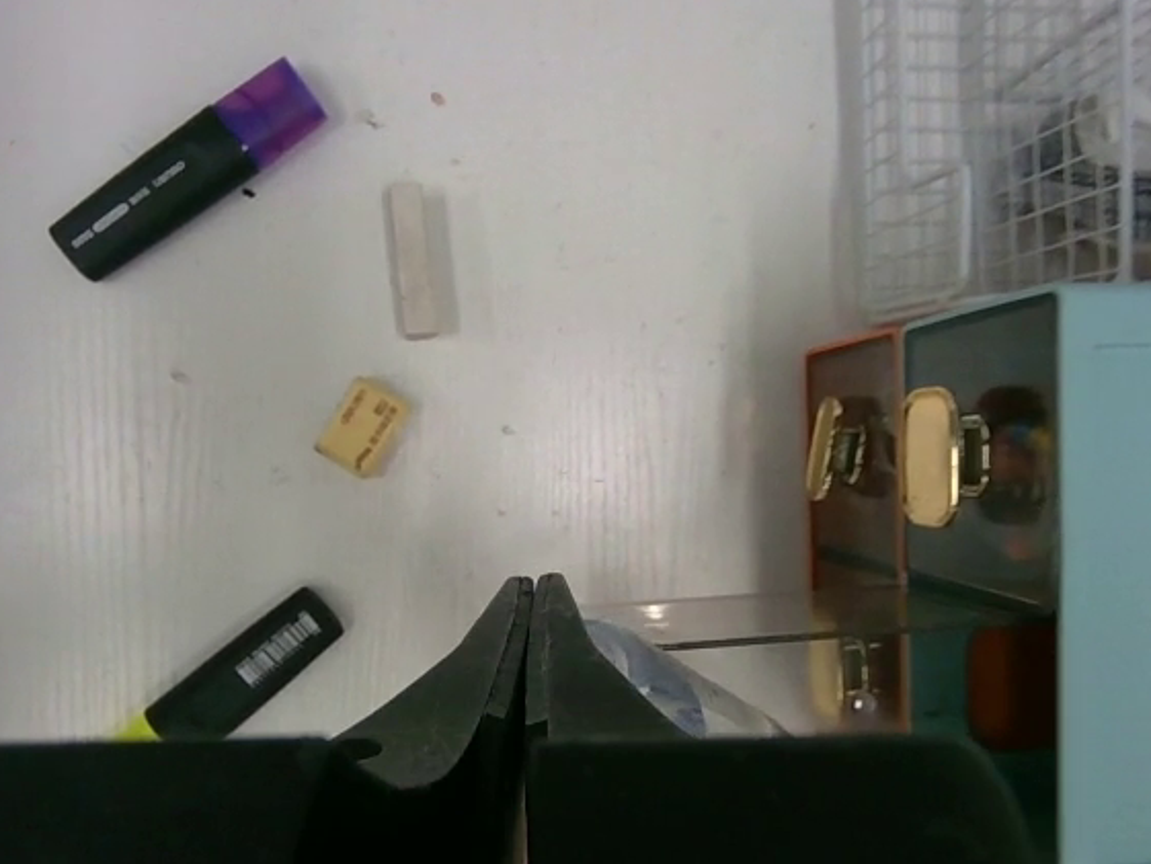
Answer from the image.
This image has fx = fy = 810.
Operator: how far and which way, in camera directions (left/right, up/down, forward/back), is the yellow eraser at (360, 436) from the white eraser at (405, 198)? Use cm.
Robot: 1.8 centimeters to the left, 8.6 centimeters down, 0.6 centimeters forward.
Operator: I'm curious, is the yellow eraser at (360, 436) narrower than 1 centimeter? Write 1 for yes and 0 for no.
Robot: 0
